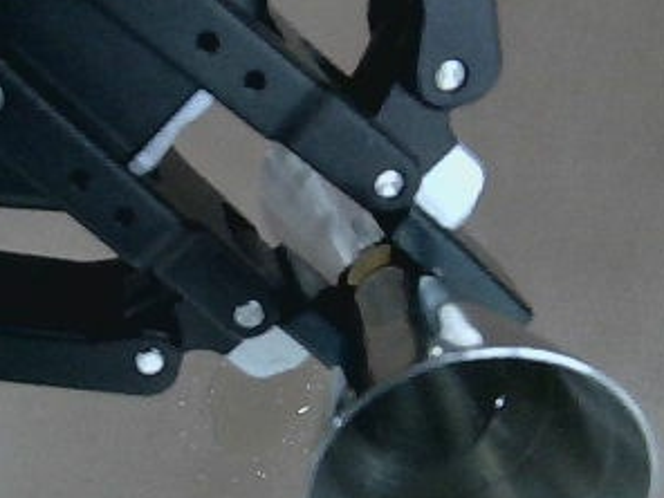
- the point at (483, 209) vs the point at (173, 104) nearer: point at (173, 104)
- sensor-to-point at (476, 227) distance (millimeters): 374
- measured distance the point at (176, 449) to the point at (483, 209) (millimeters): 140
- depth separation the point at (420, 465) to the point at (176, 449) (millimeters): 215
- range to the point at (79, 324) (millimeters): 164
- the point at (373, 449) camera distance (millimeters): 156
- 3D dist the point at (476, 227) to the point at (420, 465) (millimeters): 221
